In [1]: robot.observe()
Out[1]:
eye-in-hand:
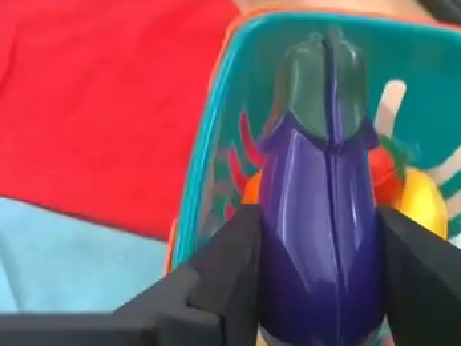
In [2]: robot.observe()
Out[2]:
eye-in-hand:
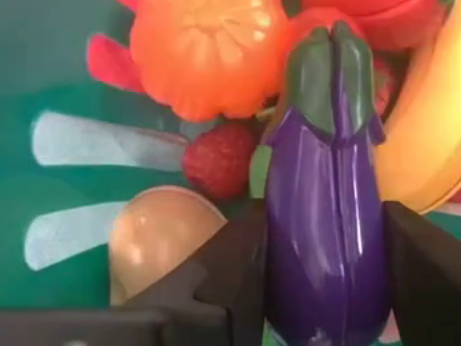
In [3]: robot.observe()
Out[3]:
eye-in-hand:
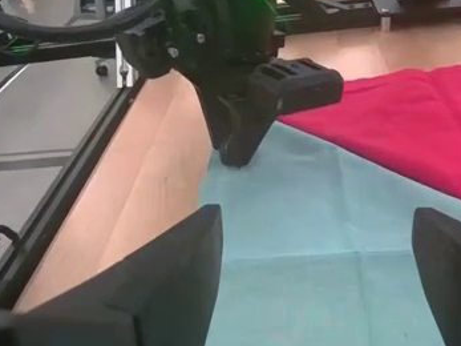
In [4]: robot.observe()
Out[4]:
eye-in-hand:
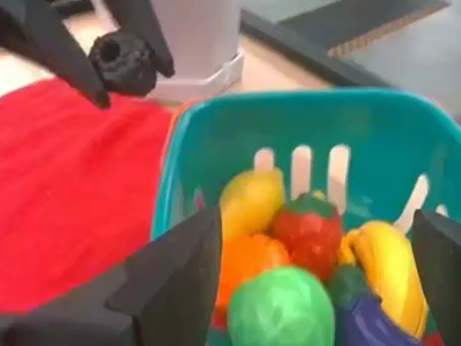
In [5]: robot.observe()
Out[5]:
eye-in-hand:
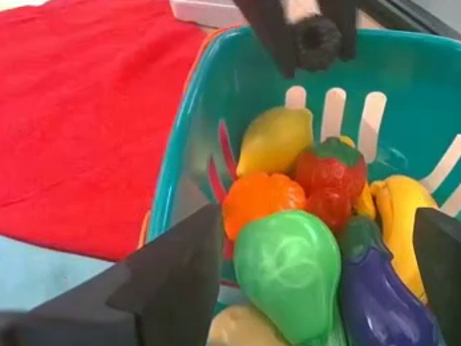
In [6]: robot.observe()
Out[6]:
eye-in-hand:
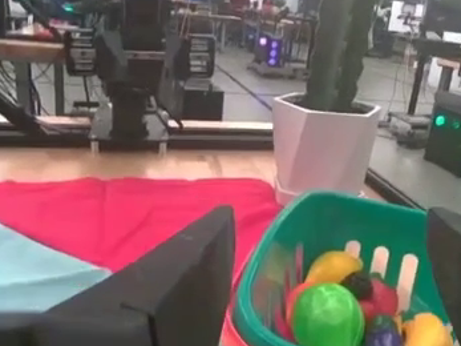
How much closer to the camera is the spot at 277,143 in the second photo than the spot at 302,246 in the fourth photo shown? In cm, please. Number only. 14.6
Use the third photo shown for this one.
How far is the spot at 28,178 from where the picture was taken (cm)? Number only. 202.9
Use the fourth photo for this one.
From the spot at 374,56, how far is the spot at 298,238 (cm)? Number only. 225.8
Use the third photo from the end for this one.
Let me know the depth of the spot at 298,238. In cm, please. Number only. 25.1
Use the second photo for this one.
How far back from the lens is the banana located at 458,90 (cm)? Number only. 12.5
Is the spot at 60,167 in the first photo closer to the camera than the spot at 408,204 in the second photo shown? nope
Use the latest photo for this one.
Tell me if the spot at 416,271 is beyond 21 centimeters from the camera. yep
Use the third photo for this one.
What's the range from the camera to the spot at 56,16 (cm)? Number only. 335.4
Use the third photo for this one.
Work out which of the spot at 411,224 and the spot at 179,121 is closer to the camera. spot at 411,224
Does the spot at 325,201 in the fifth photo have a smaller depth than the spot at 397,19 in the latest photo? yep
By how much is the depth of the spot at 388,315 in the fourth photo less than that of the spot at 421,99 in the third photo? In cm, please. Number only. 16.8
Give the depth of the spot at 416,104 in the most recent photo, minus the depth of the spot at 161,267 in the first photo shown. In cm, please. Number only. 397.6
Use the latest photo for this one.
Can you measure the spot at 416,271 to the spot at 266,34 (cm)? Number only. 474.9
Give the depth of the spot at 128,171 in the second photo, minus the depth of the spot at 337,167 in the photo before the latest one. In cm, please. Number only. -9.5
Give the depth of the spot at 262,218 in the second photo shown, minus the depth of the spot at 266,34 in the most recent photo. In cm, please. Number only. -472.5
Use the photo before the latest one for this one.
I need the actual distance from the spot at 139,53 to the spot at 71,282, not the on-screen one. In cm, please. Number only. 20.3
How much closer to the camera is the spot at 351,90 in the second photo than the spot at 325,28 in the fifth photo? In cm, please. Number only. 7.4
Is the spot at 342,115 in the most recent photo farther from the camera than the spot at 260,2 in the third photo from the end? nope
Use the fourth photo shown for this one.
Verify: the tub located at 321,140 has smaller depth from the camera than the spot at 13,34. nope
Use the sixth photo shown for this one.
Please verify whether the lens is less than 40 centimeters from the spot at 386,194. nope
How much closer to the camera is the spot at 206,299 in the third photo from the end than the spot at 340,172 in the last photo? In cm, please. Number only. 44.3
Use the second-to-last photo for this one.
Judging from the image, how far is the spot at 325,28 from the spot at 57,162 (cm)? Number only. 21.6
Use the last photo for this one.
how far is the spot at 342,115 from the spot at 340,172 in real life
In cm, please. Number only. 7.5
